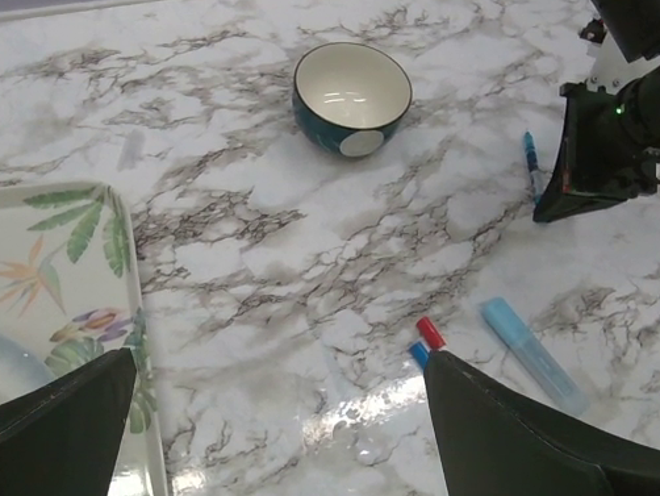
(1) How broad is the dark blue mug?
a. 3.5 cm
b. 11.1 cm
c. 7.5 cm
d. 5.1 cm
Solution: b.
(2) Give the 3D distance separating the dark blue mug near (353, 92) and the rectangular leaf-print tray near (30, 266).
a. 34.6 cm
b. 22.2 cm
Solution: a.
